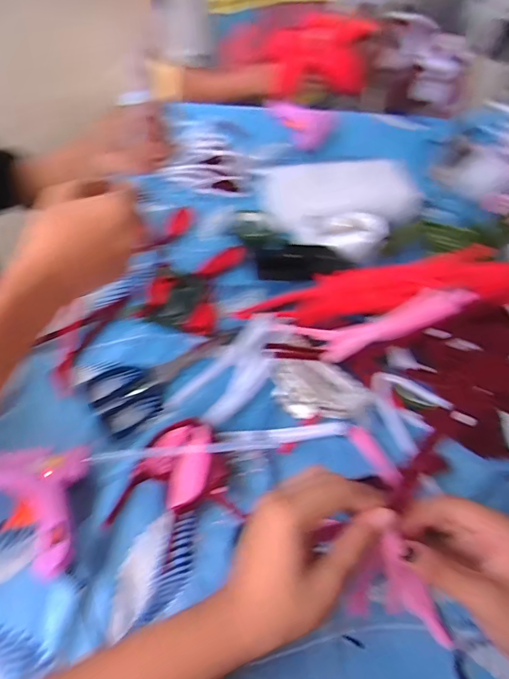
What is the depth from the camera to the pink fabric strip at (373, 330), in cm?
46.9
